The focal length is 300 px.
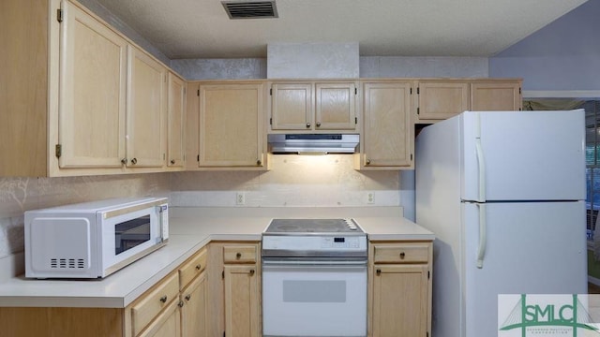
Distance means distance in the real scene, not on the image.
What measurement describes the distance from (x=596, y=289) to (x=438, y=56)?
10.3ft

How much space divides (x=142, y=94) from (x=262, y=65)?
1.27 m

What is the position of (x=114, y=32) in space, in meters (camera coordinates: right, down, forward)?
(-0.95, -0.70, 1.53)

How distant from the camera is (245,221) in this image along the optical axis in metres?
2.58

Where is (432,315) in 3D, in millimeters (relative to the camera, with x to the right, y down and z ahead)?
(1019, 1127, 2293)

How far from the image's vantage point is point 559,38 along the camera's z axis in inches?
115

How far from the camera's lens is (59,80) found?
3.86 ft

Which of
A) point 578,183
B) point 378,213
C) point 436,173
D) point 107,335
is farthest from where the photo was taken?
point 378,213

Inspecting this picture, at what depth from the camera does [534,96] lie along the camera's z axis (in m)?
2.88

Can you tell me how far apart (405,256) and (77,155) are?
2.00 metres

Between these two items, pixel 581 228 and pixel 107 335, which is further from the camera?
pixel 581 228

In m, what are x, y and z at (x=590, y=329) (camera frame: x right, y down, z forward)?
(1.72, 0.96, 1.77)

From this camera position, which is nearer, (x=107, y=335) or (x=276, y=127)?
(x=107, y=335)

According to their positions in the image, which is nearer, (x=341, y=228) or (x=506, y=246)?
(x=506, y=246)

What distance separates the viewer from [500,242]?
1.77 m

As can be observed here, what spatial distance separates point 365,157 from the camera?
242 centimetres

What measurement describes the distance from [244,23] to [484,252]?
85.3 inches

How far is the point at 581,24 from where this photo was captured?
2.95 meters

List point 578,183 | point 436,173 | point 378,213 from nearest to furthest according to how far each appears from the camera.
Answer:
point 578,183 < point 436,173 < point 378,213

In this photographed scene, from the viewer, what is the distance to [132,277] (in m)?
1.29

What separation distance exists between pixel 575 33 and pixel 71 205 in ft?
14.3

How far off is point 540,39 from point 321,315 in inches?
128

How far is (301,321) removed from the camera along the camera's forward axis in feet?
6.83
